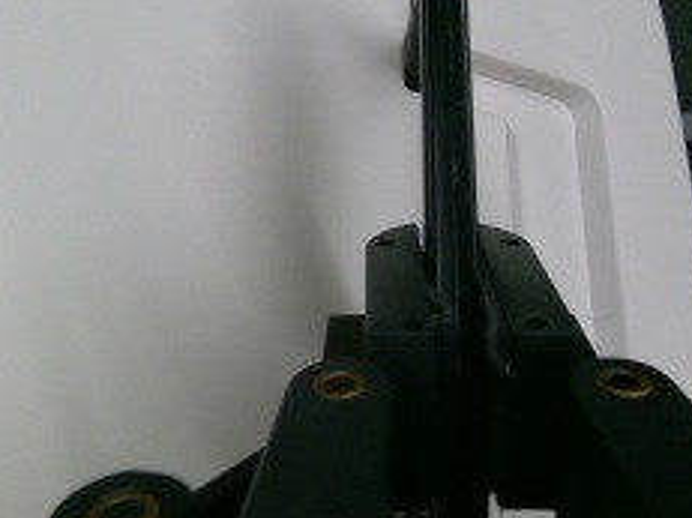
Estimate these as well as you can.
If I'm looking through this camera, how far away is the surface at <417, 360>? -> Looks like 7.9 cm.
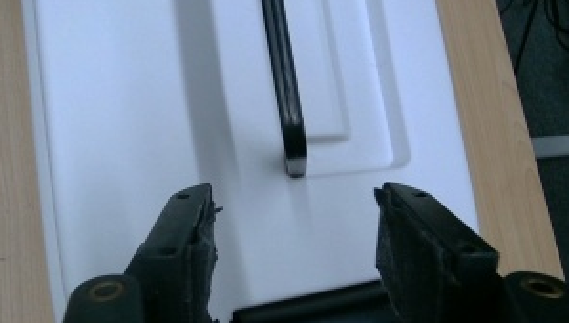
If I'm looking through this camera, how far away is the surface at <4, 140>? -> Looks like 25.3 cm.
